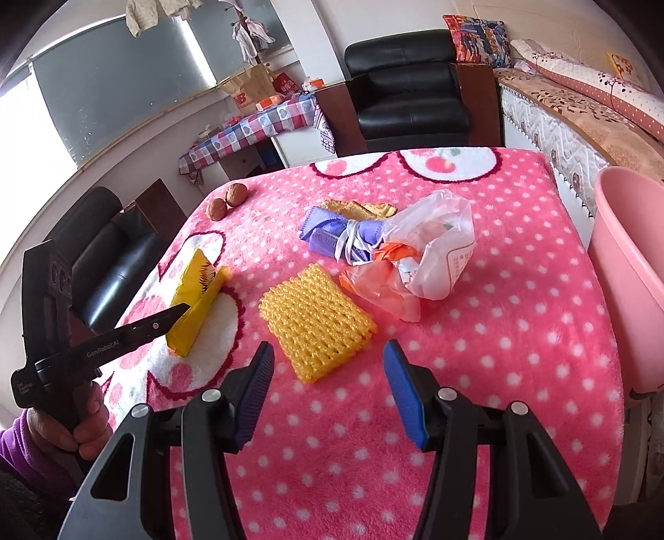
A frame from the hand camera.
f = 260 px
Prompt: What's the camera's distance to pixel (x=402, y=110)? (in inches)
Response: 39.8 inches

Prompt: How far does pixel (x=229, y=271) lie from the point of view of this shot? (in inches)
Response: 9.8 inches

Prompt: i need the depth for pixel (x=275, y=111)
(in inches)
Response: 47.7 inches

